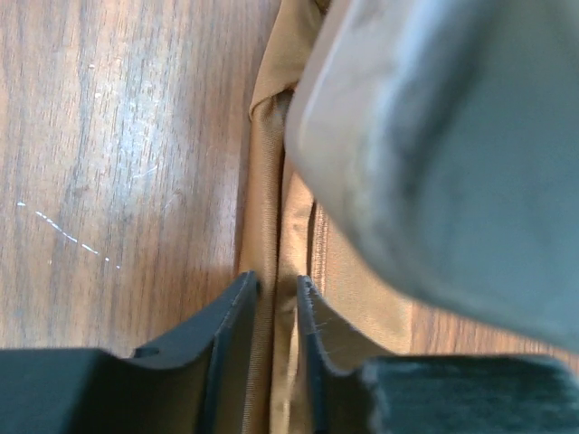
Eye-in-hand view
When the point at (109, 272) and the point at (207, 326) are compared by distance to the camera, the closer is the point at (207, 326).
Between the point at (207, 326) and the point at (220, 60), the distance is 12.4 centimetres.
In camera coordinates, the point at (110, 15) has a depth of 14.4 centimetres.
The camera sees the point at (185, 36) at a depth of 15.4 centimetres.
